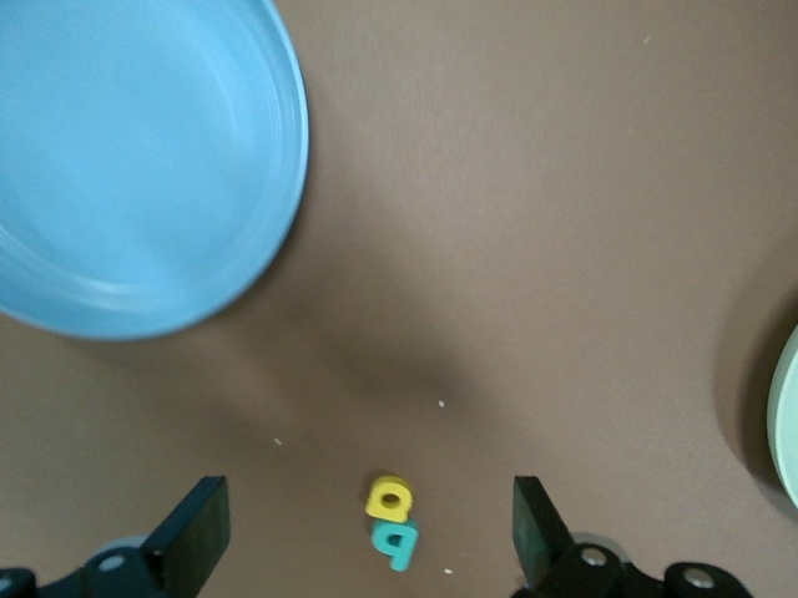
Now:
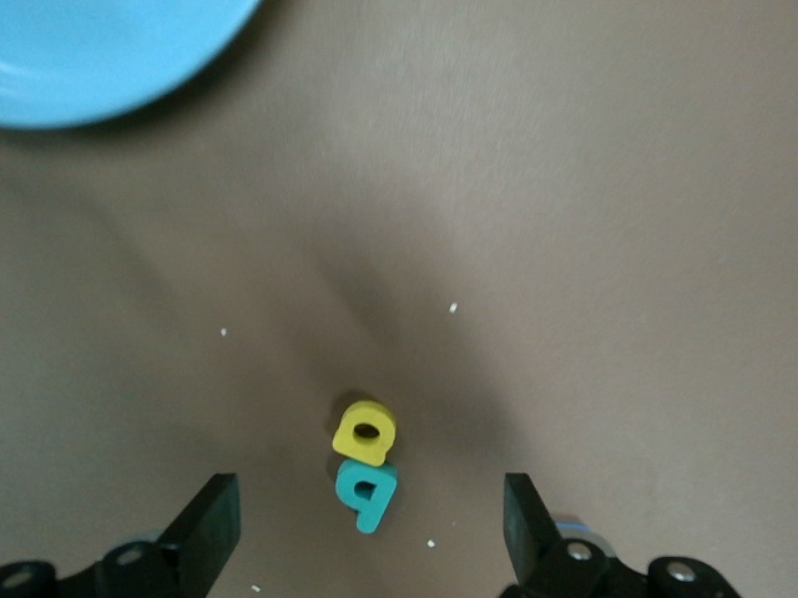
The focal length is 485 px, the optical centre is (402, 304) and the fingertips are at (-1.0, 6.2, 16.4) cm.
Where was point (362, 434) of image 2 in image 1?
[388, 501]
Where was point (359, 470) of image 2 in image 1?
[388, 526]
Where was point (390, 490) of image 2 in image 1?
[414, 538]
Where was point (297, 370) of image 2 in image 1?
[334, 460]
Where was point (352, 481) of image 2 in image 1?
[384, 535]
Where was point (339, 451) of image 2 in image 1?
[371, 515]
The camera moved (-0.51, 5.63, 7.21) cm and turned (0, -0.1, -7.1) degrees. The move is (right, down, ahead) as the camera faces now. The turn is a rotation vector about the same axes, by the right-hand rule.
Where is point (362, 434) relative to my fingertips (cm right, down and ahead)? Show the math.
Match in image 1: (388, 501)
Lens distortion: small
Corrected for the turn = (388, 501) rotated by (0, 0.1, 7.1) degrees = (365, 498)
Parallax in y = 498 - 434 = 64 px
Pixels from centre = 498 - 304 = 194 px
Depth = (focal length * move down - pixels from centre * move ahead) / parallax = (485 * 5.63 - 194 * 7.21) / 64 = (2730.55 - 1398.74) / 64 = 1331.81 / 64 = 20.8 cm
Right of the camera = (x - centre x) * depth / focal length = (362 - 402) * 20.8 / 485 = -1.7 cm
Down from the camera = (y - centre y) * depth / focal length = (434 - 304) * 20.8 / 485 = 5.6 cm
From the fingertips = (right, down, depth) - fingertips = (-1.7, 5.6, 20.8) - (-1.0, 6.2, 16.4) = (-0.7, -0.6, 4.4) cm
Would closing now pinch that exact spot? no
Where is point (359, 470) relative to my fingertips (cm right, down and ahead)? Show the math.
Match in image 1: (388, 526)
Lens distortion: small
Corrected for the turn = (388, 526) rotated by (0, 0.1, 7.1) degrees = (362, 523)
Parallax in y = 523 - 470 = 53 px
Pixels from centre = 523 - 304 = 219 px
Depth = (focal length * move down - pixels from centre * move ahead) / parallax = (485 * 5.63 - 219 * 7.21) / 53 = (2730.55 - 1578.99) / 53 = 1151.56 / 53 = 21.7 cm
Right of the camera = (x - centre x) * depth / focal length = (359 - 402) * 21.7 / 485 = -1.9 cm
Down from the camera = (y - centre y) * depth / focal length = (470 - 304) * 21.7 / 485 = 7.4 cm
From the fingertips = (right, down, depth) - fingertips = (-1.9, 7.4, 21.7) - (-1.0, 6.2, 16.4) = (-0.9, 1.2, 5.3) cm
Would closing now pinch that exact spot? no
